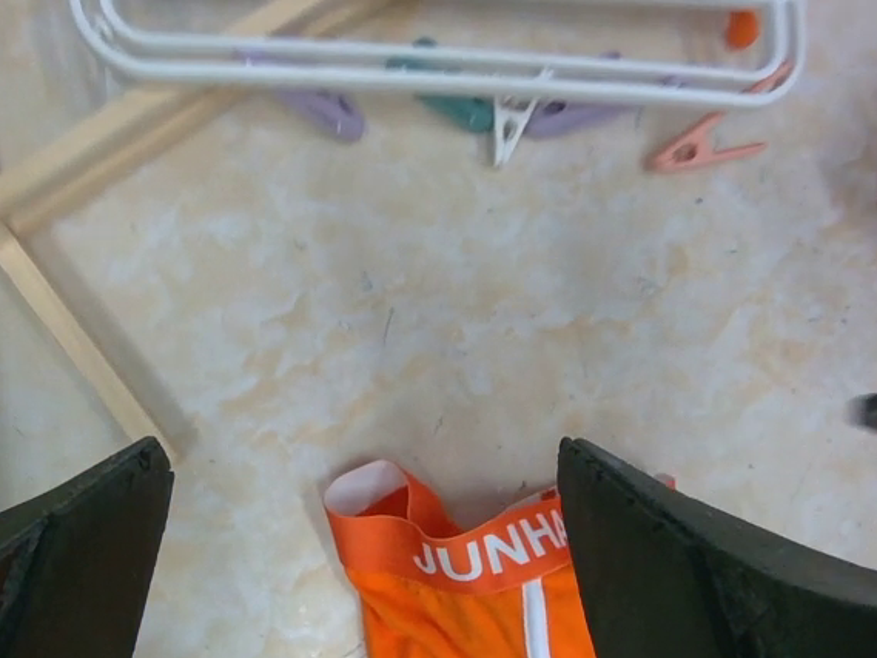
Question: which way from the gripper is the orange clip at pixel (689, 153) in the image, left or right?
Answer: Right.

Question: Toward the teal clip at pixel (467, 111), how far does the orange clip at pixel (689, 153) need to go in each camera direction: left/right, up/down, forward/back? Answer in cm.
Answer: 12.6 cm left, 1.4 cm up, 2.1 cm back.

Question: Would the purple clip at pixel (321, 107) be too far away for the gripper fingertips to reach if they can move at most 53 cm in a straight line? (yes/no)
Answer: No.

